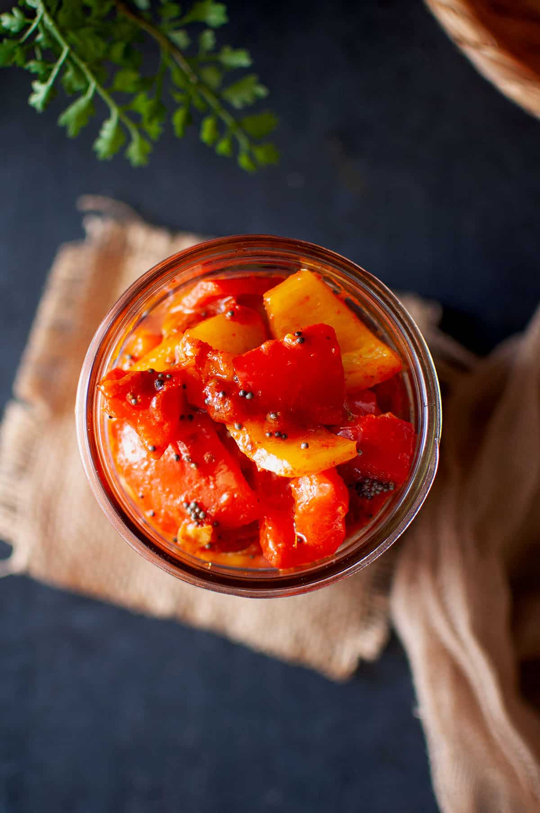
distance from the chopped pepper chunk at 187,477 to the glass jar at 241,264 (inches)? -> About 2.4 in.
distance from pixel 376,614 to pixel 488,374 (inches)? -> About 3.3 in.
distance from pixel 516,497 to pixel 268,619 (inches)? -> About 3.4 in.
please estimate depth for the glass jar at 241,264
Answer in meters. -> About 0.267 m.
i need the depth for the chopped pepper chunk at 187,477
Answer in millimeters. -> About 239 mm.
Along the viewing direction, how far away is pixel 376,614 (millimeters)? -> About 336 mm.
